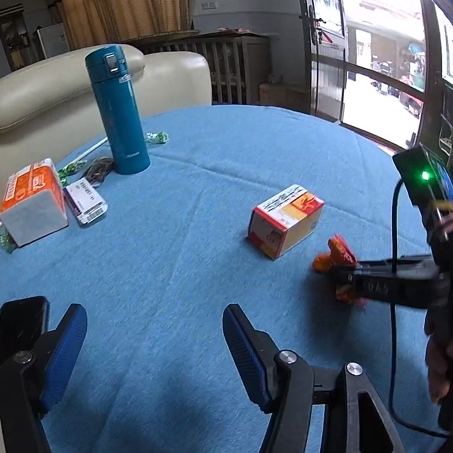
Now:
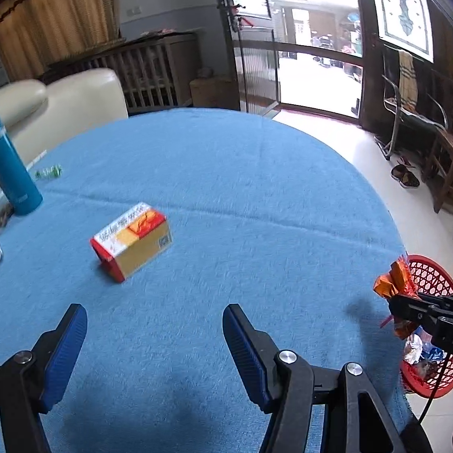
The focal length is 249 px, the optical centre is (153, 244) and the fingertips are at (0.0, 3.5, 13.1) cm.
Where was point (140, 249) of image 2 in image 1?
[301, 228]
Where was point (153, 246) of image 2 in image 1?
[306, 228]
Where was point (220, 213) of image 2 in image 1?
[347, 212]
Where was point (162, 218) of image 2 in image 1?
[319, 202]
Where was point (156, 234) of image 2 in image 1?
[314, 216]
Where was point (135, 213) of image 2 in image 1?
[294, 192]
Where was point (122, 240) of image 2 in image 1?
[291, 214]
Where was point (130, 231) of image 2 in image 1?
[295, 207]
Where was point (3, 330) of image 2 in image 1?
[119, 296]
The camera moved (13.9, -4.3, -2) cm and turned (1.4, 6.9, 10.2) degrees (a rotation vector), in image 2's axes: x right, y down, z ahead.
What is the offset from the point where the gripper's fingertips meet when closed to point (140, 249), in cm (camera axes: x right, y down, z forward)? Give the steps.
In image 1: (301, 228)
Lens distortion: too large to triangulate
Depth by eye: about 26.9 cm
Right of the camera = (x - centre x) * depth / focal length = (140 - 153) * 26.9 / 249 = -1.4 cm
Down from the camera = (y - centre y) * depth / focal length = (249 - 244) * 26.9 / 249 = 0.5 cm
From the fingertips = (right, down, depth) - fingertips = (-1.4, 0.5, 26.9) - (0.0, 3.5, 13.1) = (-1.4, -3.0, 13.8) cm
Between the fingers? no
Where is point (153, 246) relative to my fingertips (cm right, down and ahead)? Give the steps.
In image 1: (306, 228)
Lens distortion: too large to triangulate
Depth by eye: about 28.1 cm
Right of the camera = (x - centre x) * depth / focal length = (153 - 153) * 28.1 / 249 = 0.0 cm
Down from the camera = (y - centre y) * depth / focal length = (246 - 244) * 28.1 / 249 = 0.2 cm
From the fingertips = (right, down, depth) - fingertips = (0.0, 0.2, 28.1) - (0.0, 3.5, 13.1) = (0.0, -3.3, 15.0) cm
Between the fingers? no
